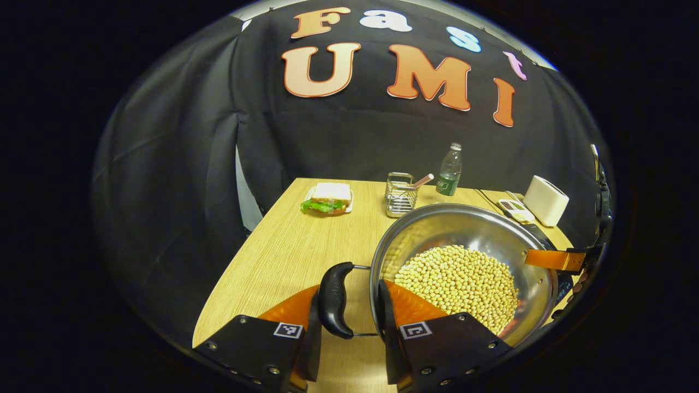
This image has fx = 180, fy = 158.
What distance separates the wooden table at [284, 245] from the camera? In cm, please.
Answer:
34.5
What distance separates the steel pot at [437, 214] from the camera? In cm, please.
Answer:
22.1
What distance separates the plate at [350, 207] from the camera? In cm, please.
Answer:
48.5
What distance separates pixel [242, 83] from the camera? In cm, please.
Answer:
46.5
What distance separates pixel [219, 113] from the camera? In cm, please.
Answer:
44.8
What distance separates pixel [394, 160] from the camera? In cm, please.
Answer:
71.2
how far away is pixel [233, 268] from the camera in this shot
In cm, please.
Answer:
26.5
